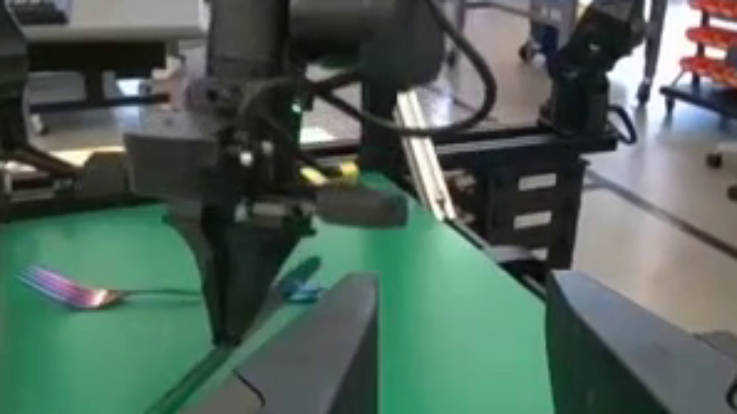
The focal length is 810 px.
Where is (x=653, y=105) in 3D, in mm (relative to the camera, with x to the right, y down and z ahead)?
(1439, -513, 3975)

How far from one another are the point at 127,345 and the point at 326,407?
455 mm

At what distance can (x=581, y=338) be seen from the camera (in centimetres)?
9.2

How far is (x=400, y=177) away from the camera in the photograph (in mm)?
767

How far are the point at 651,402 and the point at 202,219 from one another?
37.9 centimetres

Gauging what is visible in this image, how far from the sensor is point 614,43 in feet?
2.717

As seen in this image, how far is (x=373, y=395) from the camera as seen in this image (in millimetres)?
91

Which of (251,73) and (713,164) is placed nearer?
(251,73)

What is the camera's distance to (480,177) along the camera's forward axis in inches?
32.59

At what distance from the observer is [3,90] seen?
63.4cm

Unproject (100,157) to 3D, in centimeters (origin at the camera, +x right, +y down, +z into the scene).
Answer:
(-23.6, -4.4, 71.8)

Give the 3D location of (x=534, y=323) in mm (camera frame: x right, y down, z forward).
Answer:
(108, 75, 520)

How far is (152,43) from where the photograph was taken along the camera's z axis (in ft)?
3.798

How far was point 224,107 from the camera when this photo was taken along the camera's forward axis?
0.413 metres

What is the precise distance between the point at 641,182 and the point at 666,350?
10.688 feet

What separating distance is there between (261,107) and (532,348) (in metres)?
0.221

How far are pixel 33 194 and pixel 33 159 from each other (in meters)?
0.032

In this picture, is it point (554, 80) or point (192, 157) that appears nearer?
point (192, 157)

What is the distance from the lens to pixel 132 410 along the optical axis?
1.438ft

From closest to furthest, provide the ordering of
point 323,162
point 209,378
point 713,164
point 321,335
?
1. point 321,335
2. point 209,378
3. point 323,162
4. point 713,164

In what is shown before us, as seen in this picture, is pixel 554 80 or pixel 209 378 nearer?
pixel 209 378

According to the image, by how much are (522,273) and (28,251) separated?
369mm

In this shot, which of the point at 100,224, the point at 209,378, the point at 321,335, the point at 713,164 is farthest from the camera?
the point at 713,164
